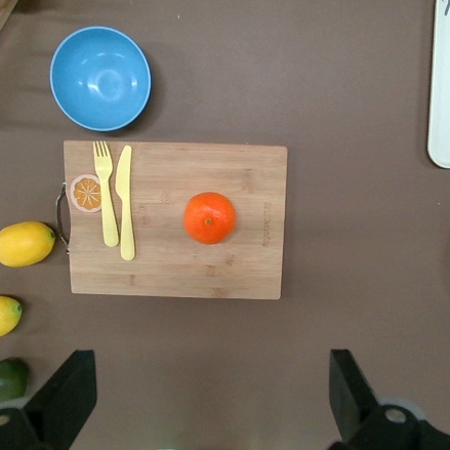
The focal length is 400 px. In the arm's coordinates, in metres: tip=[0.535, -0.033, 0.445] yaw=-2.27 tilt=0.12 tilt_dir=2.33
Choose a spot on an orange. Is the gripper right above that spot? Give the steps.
Orange: pixel (209, 216)
Spot straight below the gripper: (236, 188)
Gap right in the image ≈ -0.035 m
Gap up in the image ≈ -0.028 m
Image right, in the arm's axes = (cos(yaw), sin(yaw)) = (cos(-2.27), sin(-2.27)) = (-0.644, -0.765)
Image up, in the arm's axes = (-sin(yaw), cos(yaw)) = (0.765, -0.644)
Move = gap right × image right + gap up × image up = -0.035 × (-0.644, -0.765) + (-0.028) × (0.765, -0.644) = (0.001, 0.045) m
New position = tip + move = (0.535, -0.033) + (0.001, 0.045) = (0.536, 0.012) m
Length of the move = √(0.001² + 0.045²) = 0.045 m
Lined up (within 0.02 m)? 0.045 ≥ 0.02, so no
